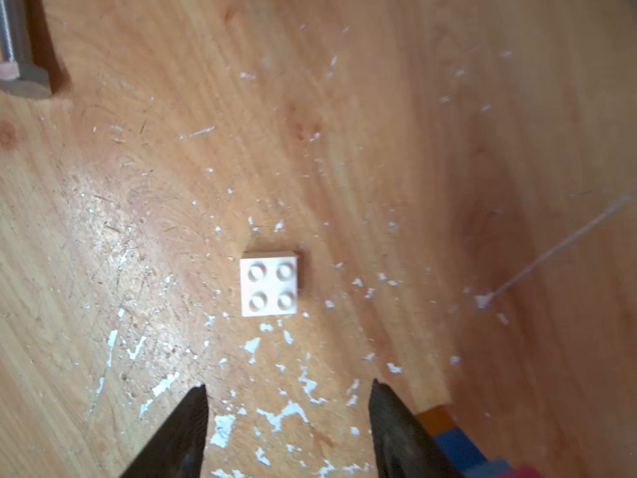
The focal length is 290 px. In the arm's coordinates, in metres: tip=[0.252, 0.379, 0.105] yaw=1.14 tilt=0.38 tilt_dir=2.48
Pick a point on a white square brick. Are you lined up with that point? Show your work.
White square brick: at (268, 270)
Spot straight below the gripper: (279, 317)
Gap right in the picture ≈ -0.007 m
Gap up in the picture ≈ 0.025 m
Picture right, in the arm's axes = (cos(yaw), sin(yaw)) = (cos(1.14), sin(1.14)) = (0.418, 0.909)
Picture up, in the arm's axes = (-sin(yaw), cos(yaw)) = (-0.909, 0.418)
Move = gap right × picture right + gap up × picture up = -0.007 × (0.418, 0.909) + 0.025 × (-0.909, 0.418) = (-0.026, 0.004) m
Goal = tip + move = (0.252, 0.379) + (-0.026, 0.004) = (0.226, 0.383) m
Distance to move = √((-0.026)² + 0.004²) = 0.026 m
Lined up (within 0.02 m)? 0.026 ≥ 0.02, so no
